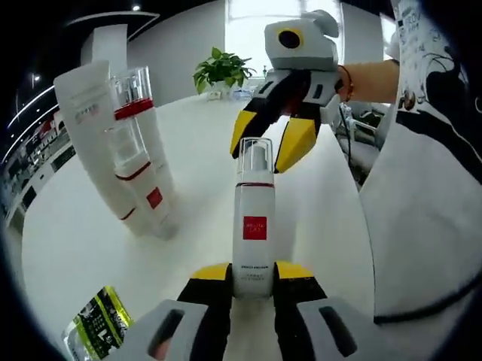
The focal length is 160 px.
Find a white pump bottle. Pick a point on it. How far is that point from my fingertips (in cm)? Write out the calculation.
Where the fingertips would meet: at (244, 251), depth ≈ 12.4 cm
White pump bottle: at (254, 218), depth ≈ 10.6 cm
Forward = object depth - fingertip depth = 10.6 - 12.4 = -1.8 cm
Right of the fingertips ≈ 0.7 cm
Down from the fingertips ≈ -3.1 cm
Straight-line distance = sqrt(forward^2 + right^2 + down^2) = sqrt((-1.8)^2 + 0.7^2 + (-3.1)^2) = 3.7 cm
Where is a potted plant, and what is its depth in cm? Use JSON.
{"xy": [222, 71], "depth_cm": 78.2}
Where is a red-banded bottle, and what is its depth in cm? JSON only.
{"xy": [137, 109], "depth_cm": 10.7}
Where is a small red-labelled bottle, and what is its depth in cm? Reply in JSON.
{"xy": [153, 201], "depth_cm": 11.7}
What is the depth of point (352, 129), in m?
1.078
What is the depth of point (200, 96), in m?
1.119
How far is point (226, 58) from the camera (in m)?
0.751
